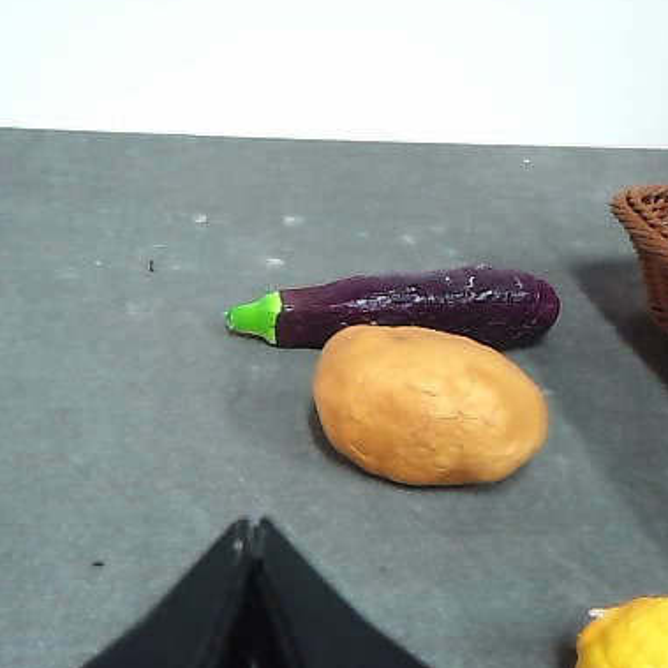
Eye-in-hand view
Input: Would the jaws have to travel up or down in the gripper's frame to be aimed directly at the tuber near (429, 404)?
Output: down
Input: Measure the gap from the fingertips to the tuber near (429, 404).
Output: 7.0 in
